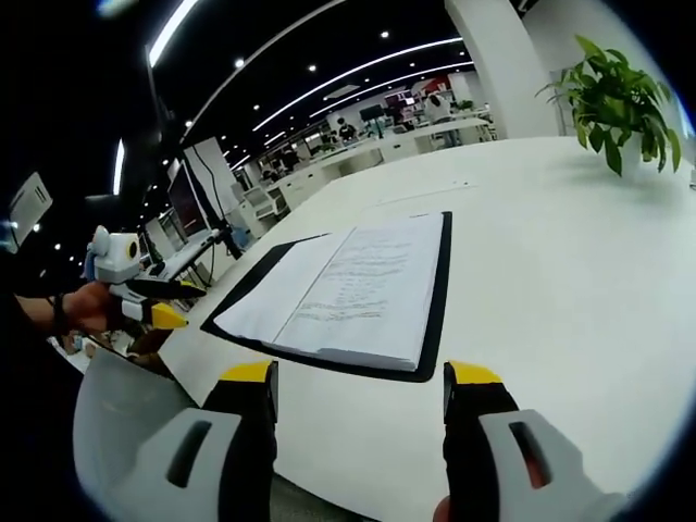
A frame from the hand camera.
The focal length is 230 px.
[request] Work out how far the point at x=268, y=141 is from the camera's viewpoint. I need it in inches.
[reply] about 192.2in
[request] Estimate, in the real 3D scene, the distance from the point at x=244, y=238 to the point at x=425, y=314. I need it in inches.
[reply] about 158.4in
[request] Depth check: which is nearer the camera, the point at x=238, y=430 or the point at x=425, y=314?
[reply] the point at x=238, y=430
[request] distance between the point at x=238, y=430 and the point at x=268, y=141 (inches)?
[reply] about 243.5in
[request] Estimate the distance between the camera and the point at x=184, y=343. I need it in inches.
[reply] about 15.3in
[request] Guess how far the point at x=199, y=398 is from the lens. I need it in inches.
[reply] about 9.2in
[request] nearer the camera? the point at x=443, y=263 or the point at x=244, y=238
[reply] the point at x=443, y=263
